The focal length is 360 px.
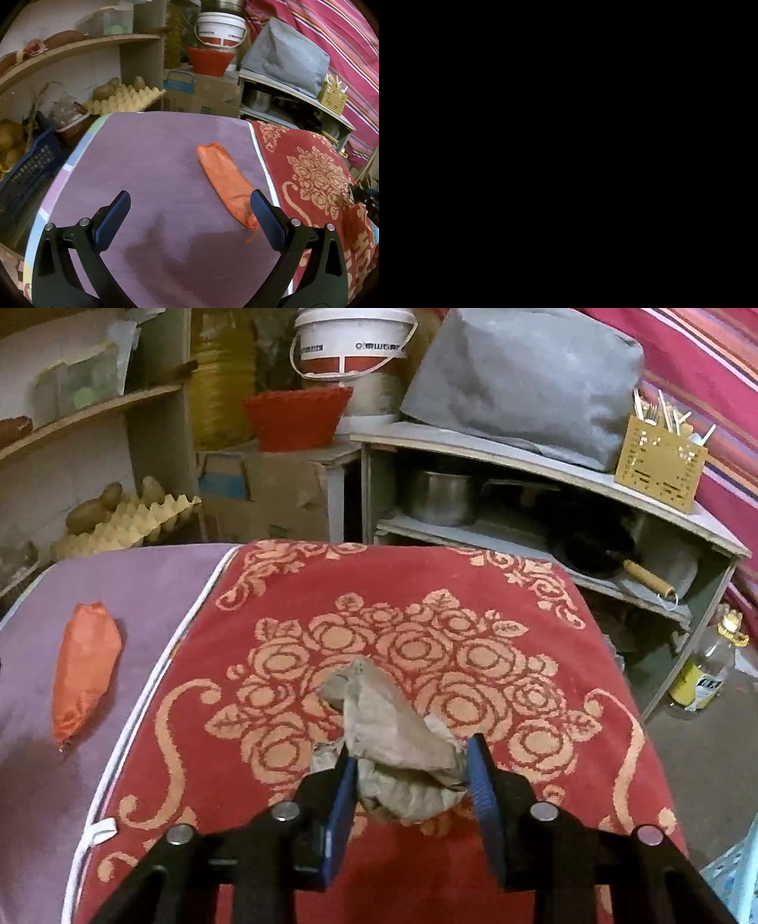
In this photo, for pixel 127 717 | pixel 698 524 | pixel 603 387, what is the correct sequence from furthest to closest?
pixel 603 387 → pixel 698 524 → pixel 127 717

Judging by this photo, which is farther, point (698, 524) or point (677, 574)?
point (677, 574)

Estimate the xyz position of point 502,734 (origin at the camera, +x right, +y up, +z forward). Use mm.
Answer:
(70, -67, 190)

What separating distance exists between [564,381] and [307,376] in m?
0.570

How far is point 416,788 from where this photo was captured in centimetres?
10.4

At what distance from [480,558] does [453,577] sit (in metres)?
0.041

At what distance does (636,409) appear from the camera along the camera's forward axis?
0.458 meters

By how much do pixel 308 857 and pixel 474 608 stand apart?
0.248 m

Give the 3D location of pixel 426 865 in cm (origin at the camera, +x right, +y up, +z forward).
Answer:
(1.9, -11.2, 13.4)

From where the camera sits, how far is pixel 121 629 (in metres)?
0.261

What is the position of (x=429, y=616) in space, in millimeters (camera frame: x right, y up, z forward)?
(39, 0, 279)

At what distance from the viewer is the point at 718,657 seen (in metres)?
0.644

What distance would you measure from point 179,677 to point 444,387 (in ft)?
2.529

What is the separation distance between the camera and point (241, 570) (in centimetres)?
31.8

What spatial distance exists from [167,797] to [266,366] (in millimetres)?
1009

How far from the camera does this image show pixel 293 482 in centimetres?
59.1

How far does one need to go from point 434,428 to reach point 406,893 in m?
0.803

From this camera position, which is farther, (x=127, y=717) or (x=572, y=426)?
(x=572, y=426)

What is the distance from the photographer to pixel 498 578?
0.317 meters

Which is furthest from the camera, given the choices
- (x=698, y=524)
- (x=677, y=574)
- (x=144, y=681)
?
(x=677, y=574)

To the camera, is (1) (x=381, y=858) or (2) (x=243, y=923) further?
(1) (x=381, y=858)

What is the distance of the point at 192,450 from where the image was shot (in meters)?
0.637

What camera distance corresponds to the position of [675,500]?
1.456ft
